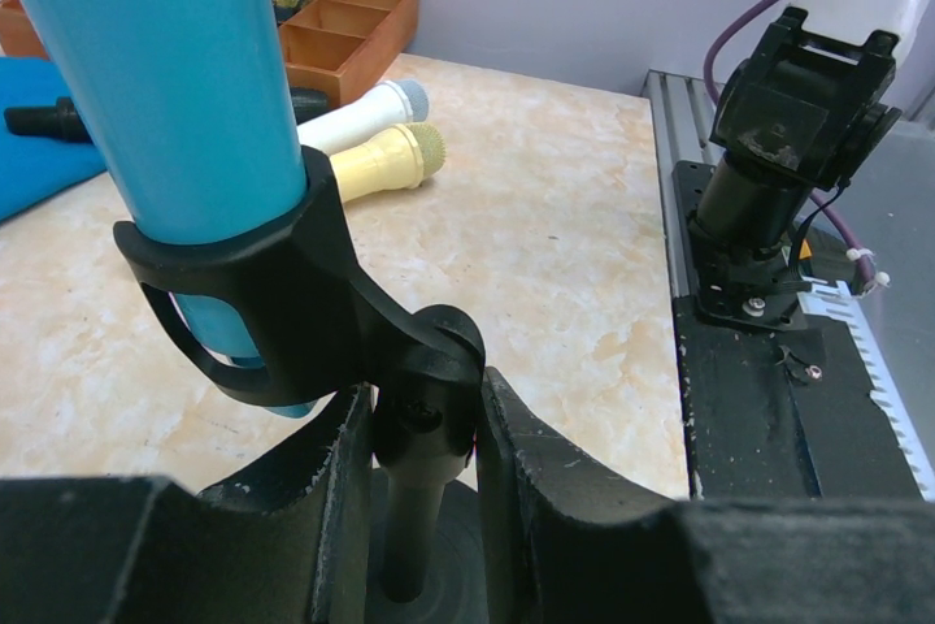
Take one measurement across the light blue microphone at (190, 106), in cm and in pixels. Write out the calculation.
True size: about 3.1 cm
Endpoints: (88, 127), (288, 88)
Size in the image = sqrt((288 - 88)^2 + (127 - 88)^2) = 204 px
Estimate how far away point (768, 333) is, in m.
0.360
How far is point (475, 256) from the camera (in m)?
0.398
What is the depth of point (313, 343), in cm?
11.4
